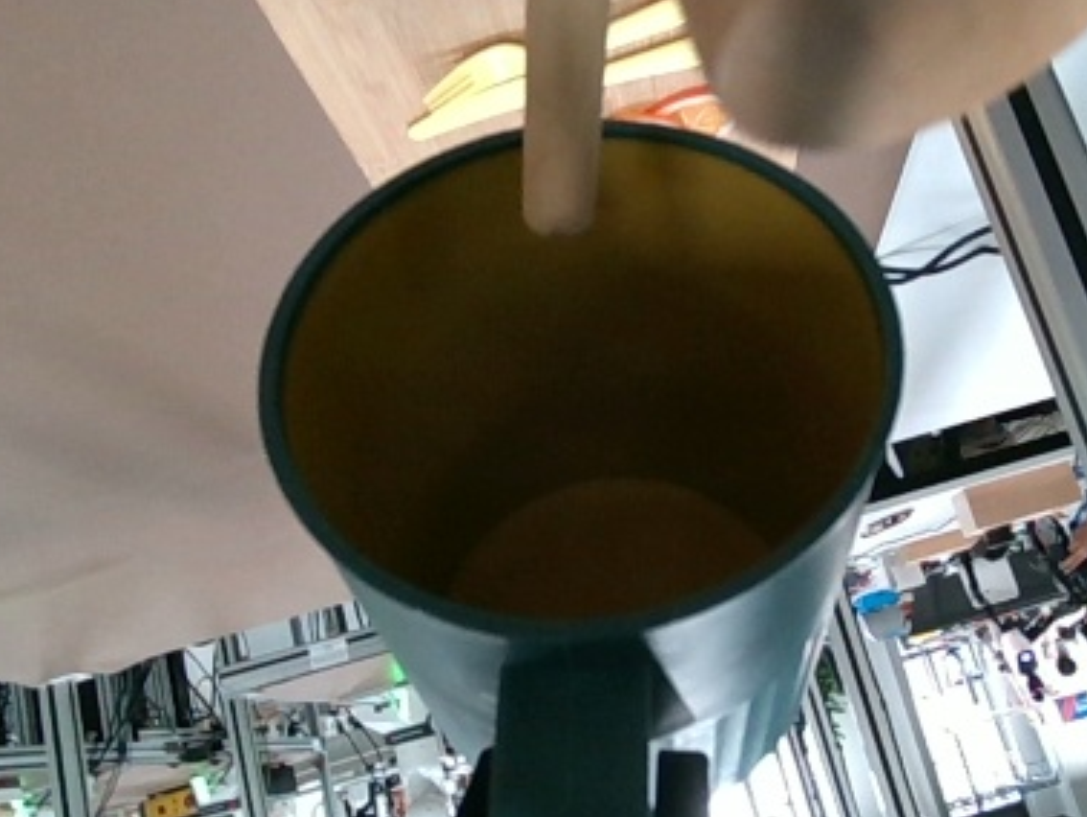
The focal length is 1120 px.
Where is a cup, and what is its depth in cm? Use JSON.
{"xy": [582, 461], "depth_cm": 20.9}
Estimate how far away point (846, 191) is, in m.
0.780
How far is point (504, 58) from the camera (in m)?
0.495
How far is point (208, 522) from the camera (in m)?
1.107
